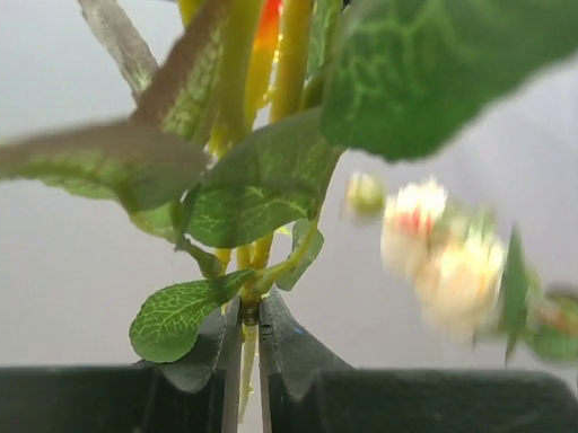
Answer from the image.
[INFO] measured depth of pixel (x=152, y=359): 0.079 metres
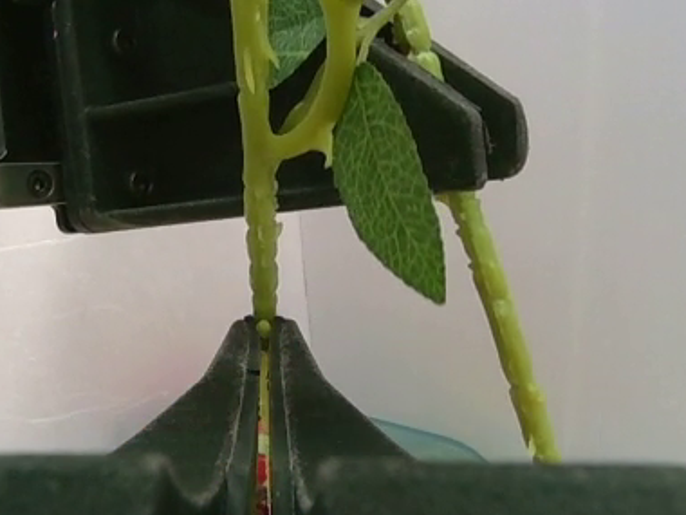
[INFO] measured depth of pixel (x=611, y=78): 0.548 metres
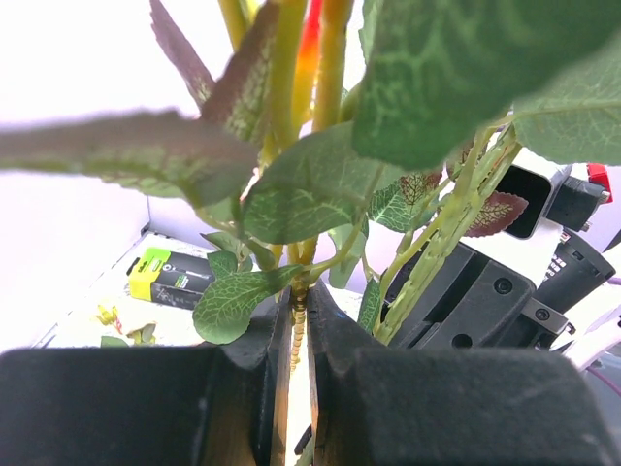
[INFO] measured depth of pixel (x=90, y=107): 0.613 metres
